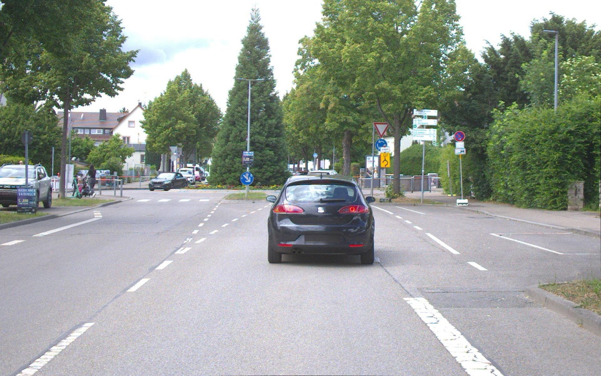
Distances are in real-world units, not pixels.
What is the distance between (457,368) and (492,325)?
241 cm

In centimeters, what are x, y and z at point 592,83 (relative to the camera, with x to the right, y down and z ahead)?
(1184, -402, 4323)

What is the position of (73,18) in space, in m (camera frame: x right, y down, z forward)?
(-6.42, -4.69, 30.63)

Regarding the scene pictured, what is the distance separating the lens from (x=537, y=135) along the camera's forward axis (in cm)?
3733

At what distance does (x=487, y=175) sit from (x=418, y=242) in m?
24.7

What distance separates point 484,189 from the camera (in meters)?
47.6

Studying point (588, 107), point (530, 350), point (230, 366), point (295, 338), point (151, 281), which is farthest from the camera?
point (588, 107)

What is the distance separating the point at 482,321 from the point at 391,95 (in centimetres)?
3460

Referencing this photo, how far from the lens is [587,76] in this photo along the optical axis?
131 ft

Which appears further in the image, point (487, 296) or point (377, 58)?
point (377, 58)

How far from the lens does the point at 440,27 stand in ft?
152

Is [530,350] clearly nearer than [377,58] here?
Yes

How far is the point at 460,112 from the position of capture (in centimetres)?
4679

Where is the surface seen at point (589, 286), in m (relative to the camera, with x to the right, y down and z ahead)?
(3.54, 1.23, 13.03)

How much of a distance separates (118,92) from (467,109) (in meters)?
15.3

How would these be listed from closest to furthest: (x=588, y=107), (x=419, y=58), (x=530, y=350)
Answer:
(x=530, y=350) < (x=588, y=107) < (x=419, y=58)

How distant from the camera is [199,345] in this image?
9.37 metres

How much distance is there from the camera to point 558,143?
35754 mm

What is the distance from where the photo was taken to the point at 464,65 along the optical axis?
45560 mm

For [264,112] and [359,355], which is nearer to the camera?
[359,355]

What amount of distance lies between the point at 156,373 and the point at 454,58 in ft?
135

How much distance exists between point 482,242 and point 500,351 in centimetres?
1379

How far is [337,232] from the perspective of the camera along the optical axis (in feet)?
53.9
